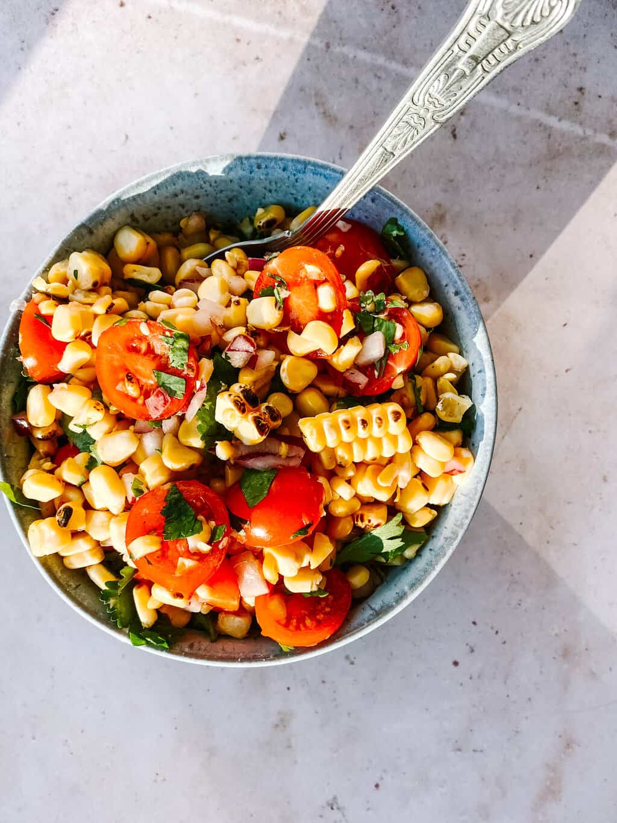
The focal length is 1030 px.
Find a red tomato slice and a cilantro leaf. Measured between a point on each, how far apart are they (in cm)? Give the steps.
Red tomato slice: pixel (178, 548), depth ≈ 27.5 cm
Cilantro leaf: pixel (380, 542), depth ≈ 30.0 cm
Gap across the image ≈ 5.6 cm
Depth gap = 30.0 - 27.5 = 2.5 cm
Total distance = √(gap across the image² + depth gap²) = √(5.6² + 2.5²) = 6.1 cm
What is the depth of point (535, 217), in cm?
36.4
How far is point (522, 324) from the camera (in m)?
0.362
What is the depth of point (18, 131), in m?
0.362
